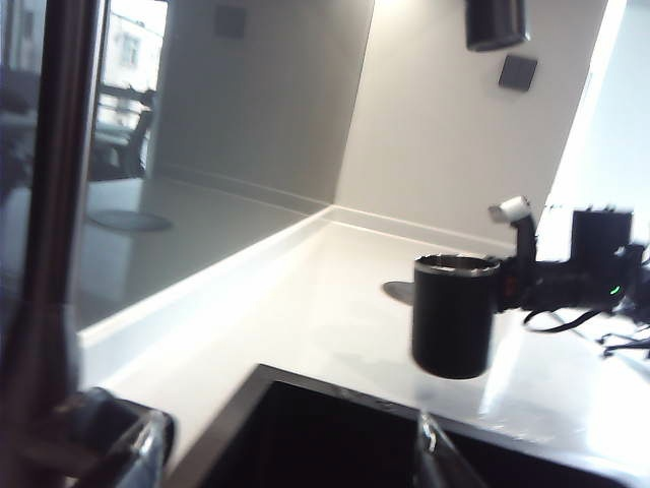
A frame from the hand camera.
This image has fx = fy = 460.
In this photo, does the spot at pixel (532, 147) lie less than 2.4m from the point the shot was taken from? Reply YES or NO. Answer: YES
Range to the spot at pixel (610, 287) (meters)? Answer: 0.52m
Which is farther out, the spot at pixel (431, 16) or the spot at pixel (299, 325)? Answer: The spot at pixel (431, 16)
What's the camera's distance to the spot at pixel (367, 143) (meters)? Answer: 1.39m
